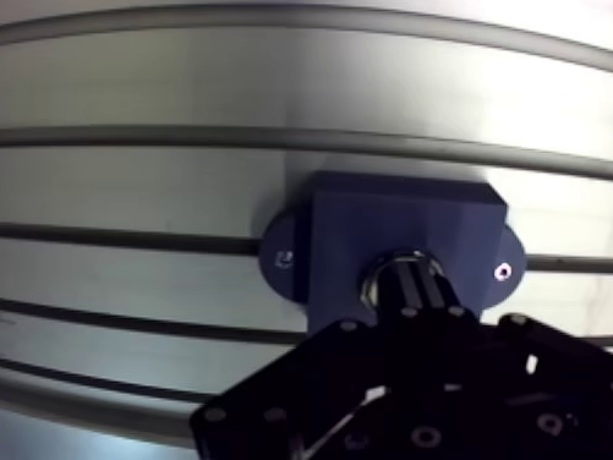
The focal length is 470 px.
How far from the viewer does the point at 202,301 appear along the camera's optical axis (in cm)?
22.3

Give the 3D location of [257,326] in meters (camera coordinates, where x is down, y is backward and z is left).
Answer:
(0.047, -0.227, 0.024)

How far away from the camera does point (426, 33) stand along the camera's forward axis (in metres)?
0.171

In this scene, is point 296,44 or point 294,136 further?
point 294,136

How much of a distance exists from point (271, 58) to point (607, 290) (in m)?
0.203

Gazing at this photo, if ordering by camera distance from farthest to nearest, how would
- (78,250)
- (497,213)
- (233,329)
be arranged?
(233,329) > (78,250) > (497,213)

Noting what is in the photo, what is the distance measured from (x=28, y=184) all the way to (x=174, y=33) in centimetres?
10.5

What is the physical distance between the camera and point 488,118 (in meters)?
0.178

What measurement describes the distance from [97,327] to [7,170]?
0.097 metres

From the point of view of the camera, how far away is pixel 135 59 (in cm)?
17.5

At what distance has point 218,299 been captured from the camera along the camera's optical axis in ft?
0.728

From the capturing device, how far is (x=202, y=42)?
0.171 metres

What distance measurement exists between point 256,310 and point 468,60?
5.81 inches

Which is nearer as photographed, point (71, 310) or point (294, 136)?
point (294, 136)

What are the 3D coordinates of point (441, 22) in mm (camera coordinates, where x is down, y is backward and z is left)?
(-83, -169, -53)

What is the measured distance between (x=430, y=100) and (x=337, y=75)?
3.8 centimetres

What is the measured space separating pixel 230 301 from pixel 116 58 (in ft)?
0.405

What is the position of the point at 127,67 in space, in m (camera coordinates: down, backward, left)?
(-0.067, -0.176, 0.074)

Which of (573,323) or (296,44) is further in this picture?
(573,323)

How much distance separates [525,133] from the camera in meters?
0.179

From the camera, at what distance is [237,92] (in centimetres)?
17.9

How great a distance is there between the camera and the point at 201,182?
0.197 metres

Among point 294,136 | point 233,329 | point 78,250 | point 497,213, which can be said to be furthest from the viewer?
point 233,329
